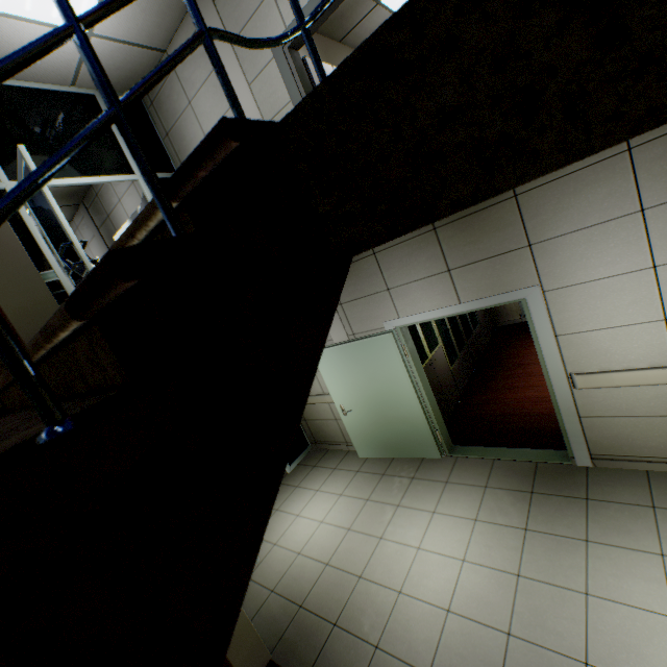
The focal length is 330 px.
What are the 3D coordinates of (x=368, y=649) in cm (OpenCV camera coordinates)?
(31, 280, 295)

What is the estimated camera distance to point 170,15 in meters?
4.20

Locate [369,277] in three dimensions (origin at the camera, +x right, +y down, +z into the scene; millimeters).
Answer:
(473, -733, 4383)

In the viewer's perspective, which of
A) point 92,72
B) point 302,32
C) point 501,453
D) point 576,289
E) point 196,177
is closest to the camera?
point 92,72

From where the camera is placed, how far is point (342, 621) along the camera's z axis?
3.27 meters

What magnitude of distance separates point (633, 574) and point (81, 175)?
7.37 metres

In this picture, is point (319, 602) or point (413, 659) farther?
point (319, 602)

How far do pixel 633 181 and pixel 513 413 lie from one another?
3.51 meters

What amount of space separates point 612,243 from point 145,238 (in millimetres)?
3568

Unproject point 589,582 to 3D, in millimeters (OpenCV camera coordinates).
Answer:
(2110, 2050, 2750)

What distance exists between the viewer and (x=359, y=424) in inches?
211

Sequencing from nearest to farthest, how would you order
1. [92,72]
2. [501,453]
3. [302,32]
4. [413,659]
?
[92,72] < [302,32] < [413,659] < [501,453]

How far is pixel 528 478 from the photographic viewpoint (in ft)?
12.9

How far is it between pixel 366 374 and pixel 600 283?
2.89 metres

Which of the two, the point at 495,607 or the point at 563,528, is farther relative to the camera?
the point at 563,528

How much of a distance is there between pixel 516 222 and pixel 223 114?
4.07 m

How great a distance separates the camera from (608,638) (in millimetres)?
2395

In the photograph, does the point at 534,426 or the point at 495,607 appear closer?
the point at 495,607

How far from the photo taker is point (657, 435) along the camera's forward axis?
10.8 ft

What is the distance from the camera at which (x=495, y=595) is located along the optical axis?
2.94 metres

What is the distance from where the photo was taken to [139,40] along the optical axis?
4359mm

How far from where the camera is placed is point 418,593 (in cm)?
322

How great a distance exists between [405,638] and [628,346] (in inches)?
131
